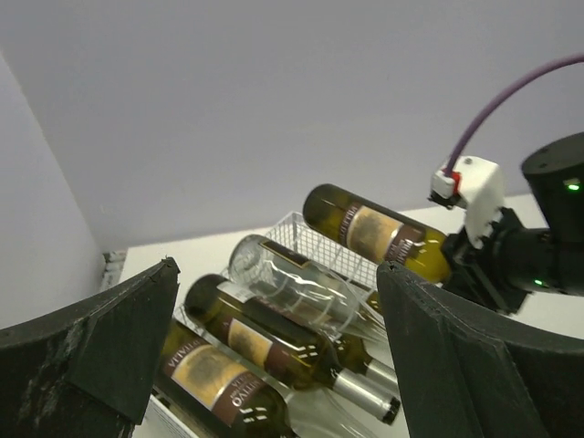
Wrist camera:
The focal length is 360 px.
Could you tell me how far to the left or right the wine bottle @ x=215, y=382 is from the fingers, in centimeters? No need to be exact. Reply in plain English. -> The arm's lateral step to align the jaws with the wine bottle @ x=215, y=382 is 7 cm to the left.
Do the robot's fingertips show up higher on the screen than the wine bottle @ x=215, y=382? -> Yes.
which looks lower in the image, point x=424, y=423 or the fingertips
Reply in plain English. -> Point x=424, y=423 is lower in the image.
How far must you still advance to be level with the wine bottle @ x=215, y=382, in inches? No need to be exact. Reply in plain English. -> Along the gripper's pointing direction, the wine bottle @ x=215, y=382 lies ahead of the fingertips by 1 in.
